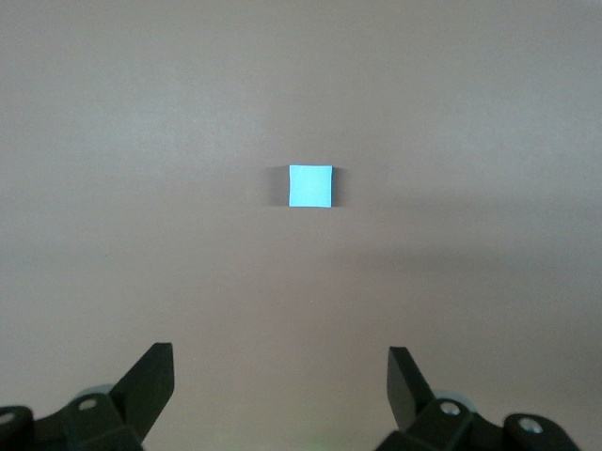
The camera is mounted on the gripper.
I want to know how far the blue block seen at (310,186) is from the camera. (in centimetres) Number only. 52.4
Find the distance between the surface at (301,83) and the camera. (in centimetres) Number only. 55.9
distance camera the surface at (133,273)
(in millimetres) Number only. 612
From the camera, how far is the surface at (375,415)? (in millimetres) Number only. 651
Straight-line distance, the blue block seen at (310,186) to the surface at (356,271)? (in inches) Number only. 6.8
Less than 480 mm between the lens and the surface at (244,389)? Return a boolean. false
